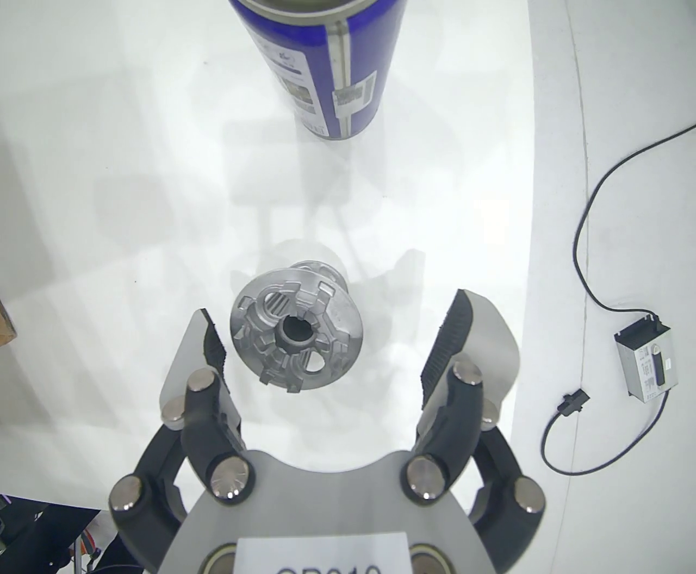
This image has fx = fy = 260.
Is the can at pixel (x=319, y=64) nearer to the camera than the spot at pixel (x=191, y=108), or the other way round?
The can at pixel (x=319, y=64)
